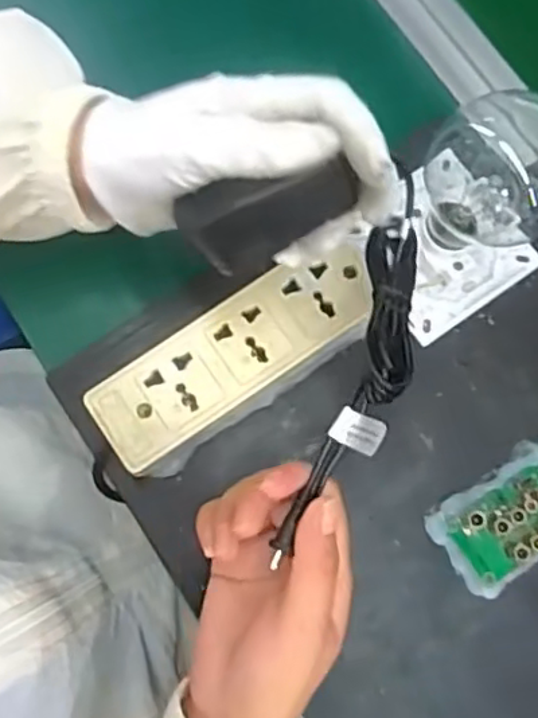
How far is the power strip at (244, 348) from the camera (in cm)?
41.5
